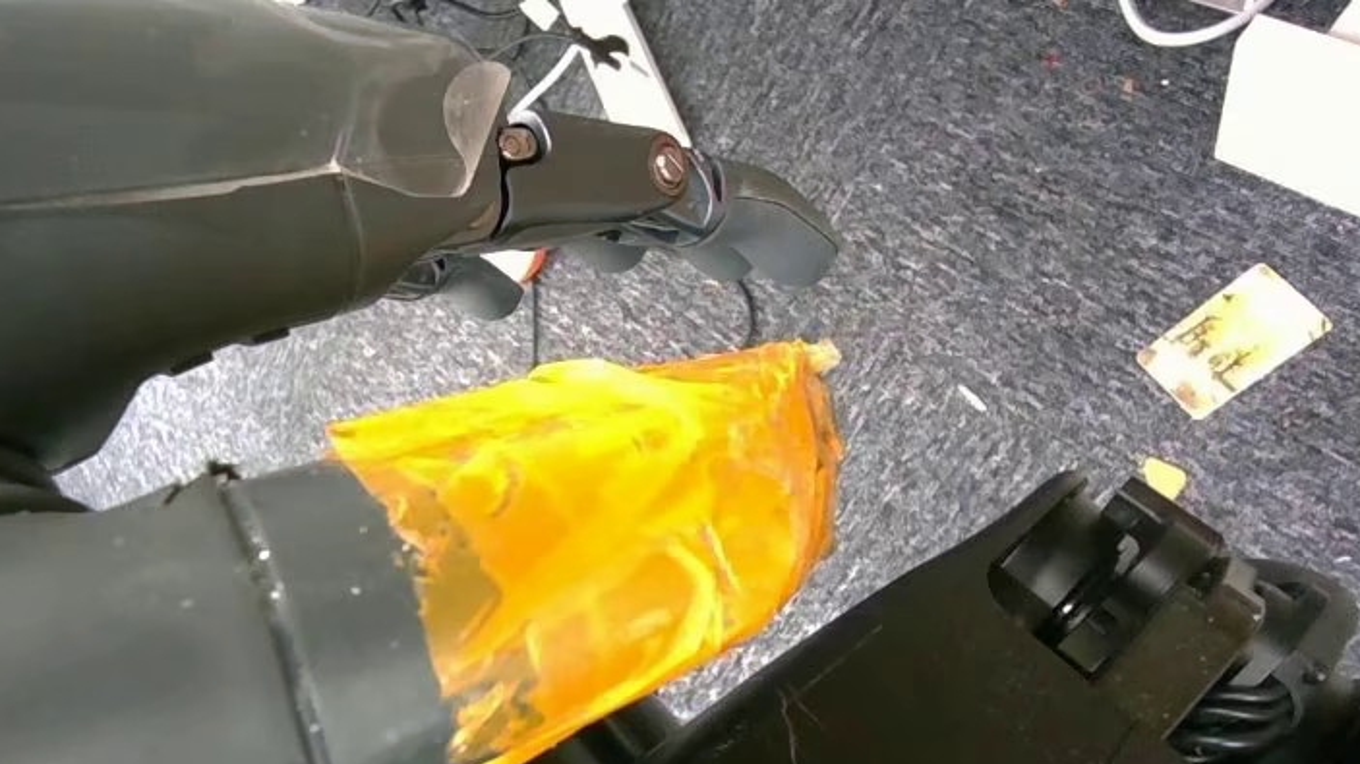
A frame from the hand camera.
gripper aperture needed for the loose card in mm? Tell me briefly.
I'd put it at 52 mm.
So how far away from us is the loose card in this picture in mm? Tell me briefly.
469 mm from the camera.
